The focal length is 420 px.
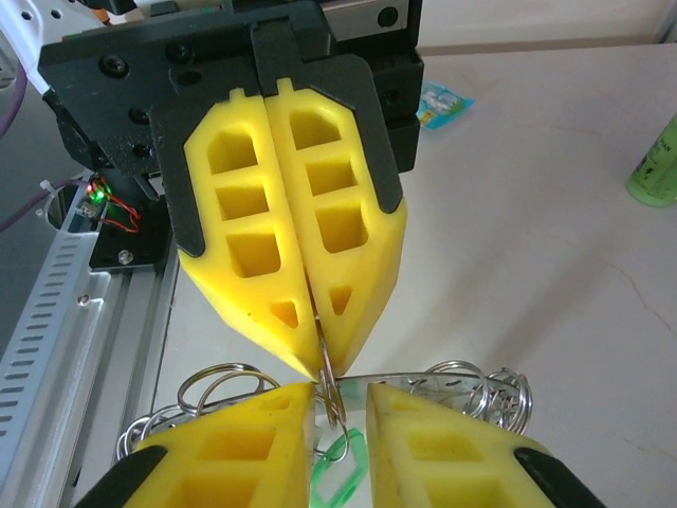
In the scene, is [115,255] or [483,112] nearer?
[115,255]

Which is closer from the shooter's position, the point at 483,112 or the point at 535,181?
the point at 535,181

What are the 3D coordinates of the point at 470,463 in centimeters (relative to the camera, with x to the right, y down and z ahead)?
(2.0, 3.1, 6.1)

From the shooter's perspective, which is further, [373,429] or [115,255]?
[115,255]

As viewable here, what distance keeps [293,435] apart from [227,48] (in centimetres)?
9.3

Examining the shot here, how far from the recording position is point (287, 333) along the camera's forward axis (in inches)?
3.43

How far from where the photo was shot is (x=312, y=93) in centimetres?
9.8

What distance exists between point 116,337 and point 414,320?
251 millimetres

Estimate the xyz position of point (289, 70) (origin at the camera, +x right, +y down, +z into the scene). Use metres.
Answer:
(-0.011, -0.044, 0.100)

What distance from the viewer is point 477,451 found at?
0.065 meters

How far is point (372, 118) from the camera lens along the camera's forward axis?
0.320 feet

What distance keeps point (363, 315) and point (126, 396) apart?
0.299 metres

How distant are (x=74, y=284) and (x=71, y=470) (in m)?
0.165

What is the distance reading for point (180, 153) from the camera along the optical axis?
3.69 inches

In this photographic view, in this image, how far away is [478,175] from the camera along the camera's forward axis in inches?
18.03

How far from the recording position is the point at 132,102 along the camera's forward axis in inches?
4.38

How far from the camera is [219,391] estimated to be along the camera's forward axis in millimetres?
317
